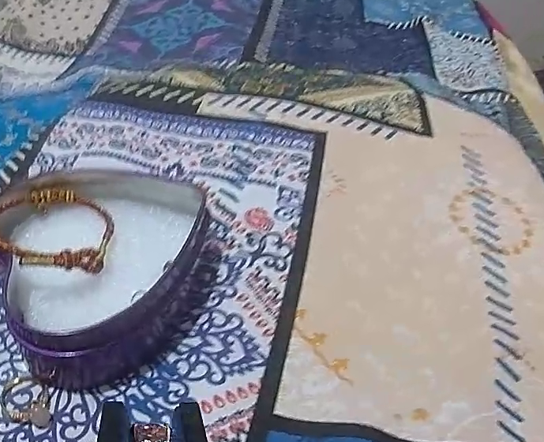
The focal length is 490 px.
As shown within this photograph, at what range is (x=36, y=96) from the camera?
1.310 feet

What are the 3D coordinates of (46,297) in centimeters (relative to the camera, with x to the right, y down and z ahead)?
(-8.1, 2.7, 16.2)

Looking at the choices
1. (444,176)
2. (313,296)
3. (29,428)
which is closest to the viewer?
(29,428)

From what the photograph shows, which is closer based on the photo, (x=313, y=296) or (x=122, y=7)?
(x=313, y=296)

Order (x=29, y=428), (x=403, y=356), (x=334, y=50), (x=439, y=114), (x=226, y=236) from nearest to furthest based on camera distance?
(x=29, y=428)
(x=403, y=356)
(x=226, y=236)
(x=439, y=114)
(x=334, y=50)

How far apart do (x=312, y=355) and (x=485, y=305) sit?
9.4cm

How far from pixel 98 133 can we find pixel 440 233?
0.691 ft

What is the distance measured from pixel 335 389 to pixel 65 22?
570mm

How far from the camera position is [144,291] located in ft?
0.593

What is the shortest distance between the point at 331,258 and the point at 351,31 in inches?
17.99

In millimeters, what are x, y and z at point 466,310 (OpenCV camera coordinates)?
(94, 38, 216)

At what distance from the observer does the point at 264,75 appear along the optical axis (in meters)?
0.368

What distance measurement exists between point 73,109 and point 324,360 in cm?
23.4

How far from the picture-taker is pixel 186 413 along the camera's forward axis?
10.7cm

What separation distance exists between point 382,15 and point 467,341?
1.770ft

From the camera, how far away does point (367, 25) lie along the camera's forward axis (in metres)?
0.610

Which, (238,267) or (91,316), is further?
(238,267)

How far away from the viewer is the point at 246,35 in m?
0.540

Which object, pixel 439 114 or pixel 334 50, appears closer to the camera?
pixel 439 114

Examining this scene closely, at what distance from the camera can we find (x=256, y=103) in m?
0.326

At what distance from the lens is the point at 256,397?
17.1 cm

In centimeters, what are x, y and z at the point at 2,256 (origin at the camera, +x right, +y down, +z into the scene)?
(-10.6, 1.2, 17.3)

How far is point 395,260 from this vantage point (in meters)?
0.237
